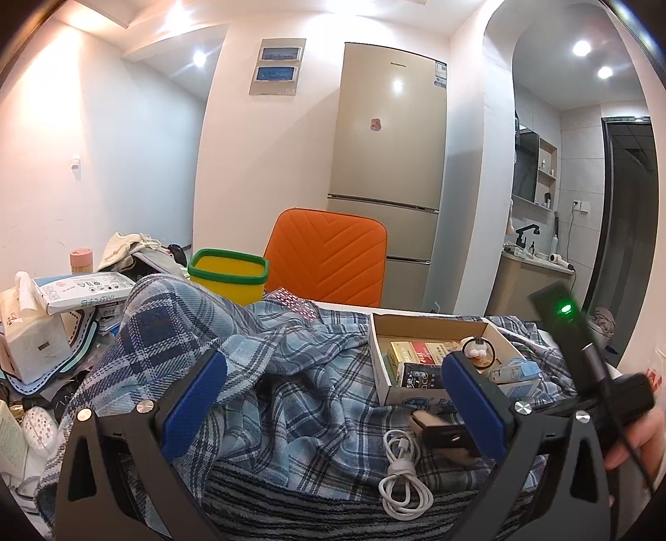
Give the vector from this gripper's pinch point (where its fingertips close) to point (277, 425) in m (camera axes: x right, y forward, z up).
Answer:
(-0.049, 0.068, -0.098)

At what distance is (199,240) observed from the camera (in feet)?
5.35

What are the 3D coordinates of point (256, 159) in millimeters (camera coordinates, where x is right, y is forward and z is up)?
(-491, 1478, 765)

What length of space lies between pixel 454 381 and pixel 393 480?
0.14 meters

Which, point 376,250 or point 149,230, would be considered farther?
point 149,230

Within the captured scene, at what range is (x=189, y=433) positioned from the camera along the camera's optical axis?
2.62 inches

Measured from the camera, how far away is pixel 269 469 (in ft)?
0.52

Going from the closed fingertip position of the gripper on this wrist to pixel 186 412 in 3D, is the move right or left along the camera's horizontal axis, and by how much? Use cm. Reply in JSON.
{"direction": "left", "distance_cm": 4.9}

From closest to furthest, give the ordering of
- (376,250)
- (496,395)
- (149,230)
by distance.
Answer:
1. (496,395)
2. (376,250)
3. (149,230)

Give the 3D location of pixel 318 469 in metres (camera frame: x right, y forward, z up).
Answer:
(-0.012, 0.177, -0.166)

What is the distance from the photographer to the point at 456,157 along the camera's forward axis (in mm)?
1357

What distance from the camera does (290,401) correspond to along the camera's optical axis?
0.24 metres

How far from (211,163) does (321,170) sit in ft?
2.50

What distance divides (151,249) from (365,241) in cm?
52.9

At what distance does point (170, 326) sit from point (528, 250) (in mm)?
2250

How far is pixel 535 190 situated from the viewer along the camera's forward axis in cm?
145.3

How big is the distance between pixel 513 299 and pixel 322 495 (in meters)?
1.62

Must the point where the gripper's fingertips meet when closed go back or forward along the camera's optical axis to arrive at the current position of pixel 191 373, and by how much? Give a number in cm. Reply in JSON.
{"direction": "back", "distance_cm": 4.9}

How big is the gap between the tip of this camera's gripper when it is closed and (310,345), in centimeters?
20.0

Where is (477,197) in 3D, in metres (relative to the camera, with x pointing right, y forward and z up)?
(0.775, 1.160, 0.433)

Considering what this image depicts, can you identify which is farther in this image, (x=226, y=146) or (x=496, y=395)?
(x=226, y=146)

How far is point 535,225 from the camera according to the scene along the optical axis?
4.579 feet

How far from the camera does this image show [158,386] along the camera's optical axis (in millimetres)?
88

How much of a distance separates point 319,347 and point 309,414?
0.391ft

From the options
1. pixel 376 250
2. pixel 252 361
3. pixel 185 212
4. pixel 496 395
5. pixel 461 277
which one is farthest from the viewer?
pixel 185 212

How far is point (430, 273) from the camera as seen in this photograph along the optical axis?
5.638 ft

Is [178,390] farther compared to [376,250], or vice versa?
[376,250]
